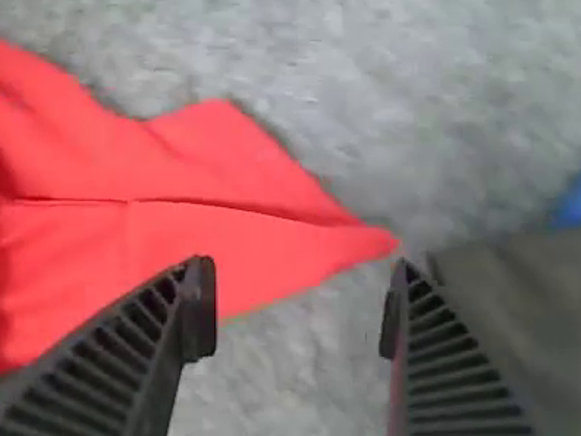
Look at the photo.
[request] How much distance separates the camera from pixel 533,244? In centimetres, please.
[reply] about 22.8 centimetres
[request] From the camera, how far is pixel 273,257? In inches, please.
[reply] about 10.1 inches
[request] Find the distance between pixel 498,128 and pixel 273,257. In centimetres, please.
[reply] about 10.8 centimetres
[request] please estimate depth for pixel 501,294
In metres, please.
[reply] about 0.226 metres
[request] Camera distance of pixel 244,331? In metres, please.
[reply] about 0.259 metres
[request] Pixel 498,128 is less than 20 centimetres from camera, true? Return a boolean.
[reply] false
